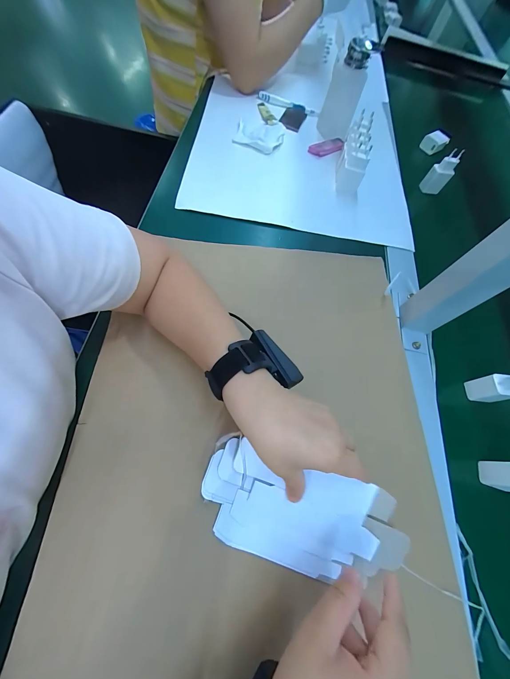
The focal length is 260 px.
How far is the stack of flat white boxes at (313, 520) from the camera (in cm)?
24.7
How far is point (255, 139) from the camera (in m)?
0.51
